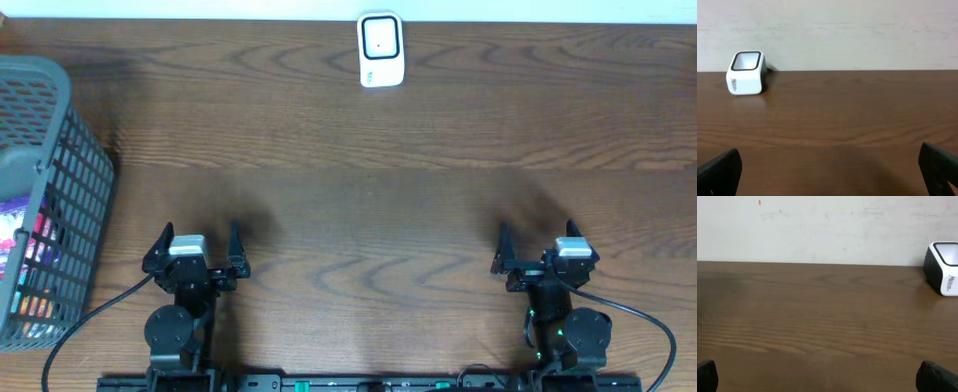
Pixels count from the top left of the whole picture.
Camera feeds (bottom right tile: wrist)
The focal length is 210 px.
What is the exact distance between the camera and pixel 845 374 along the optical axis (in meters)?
0.29

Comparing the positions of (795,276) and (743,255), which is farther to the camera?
(743,255)

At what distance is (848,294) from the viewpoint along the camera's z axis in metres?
0.47

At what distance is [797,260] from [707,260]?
28.0 centimetres

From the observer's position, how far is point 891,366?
0.994ft

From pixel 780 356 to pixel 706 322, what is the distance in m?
0.17

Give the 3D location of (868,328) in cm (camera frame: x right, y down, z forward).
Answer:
(7.2, 6.1, 37.2)

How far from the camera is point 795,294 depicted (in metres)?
0.46

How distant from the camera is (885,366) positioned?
30.3 cm

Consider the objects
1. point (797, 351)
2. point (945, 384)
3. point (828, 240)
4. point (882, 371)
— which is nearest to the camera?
point (945, 384)

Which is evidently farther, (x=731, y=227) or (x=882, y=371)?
(x=731, y=227)

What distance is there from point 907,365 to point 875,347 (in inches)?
2.06

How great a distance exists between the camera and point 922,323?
0.39 meters

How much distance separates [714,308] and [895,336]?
1.156 ft

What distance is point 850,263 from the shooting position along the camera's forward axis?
2.007ft

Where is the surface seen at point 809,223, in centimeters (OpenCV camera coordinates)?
(-4.7, -18.5, 55.4)

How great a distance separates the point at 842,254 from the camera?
23.57 inches
